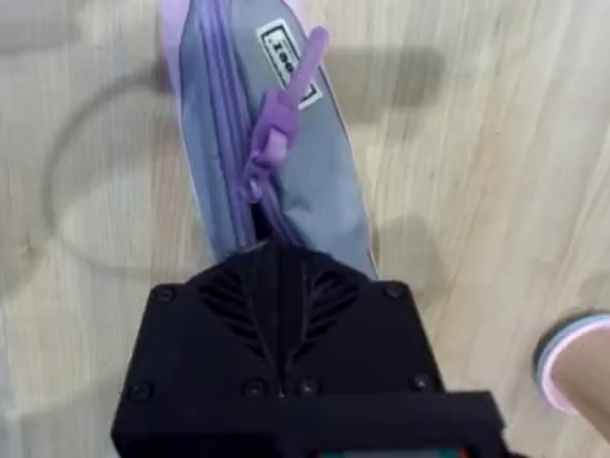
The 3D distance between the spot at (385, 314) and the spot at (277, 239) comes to 6.5cm.
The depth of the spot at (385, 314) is 15.6cm.
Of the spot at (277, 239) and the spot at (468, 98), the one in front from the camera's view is the spot at (277, 239).
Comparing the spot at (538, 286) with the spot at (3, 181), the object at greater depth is the spot at (538, 286).
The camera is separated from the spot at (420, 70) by 27.0cm.
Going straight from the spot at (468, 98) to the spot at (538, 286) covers 14.2cm.
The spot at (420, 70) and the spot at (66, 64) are 19.7cm apart.
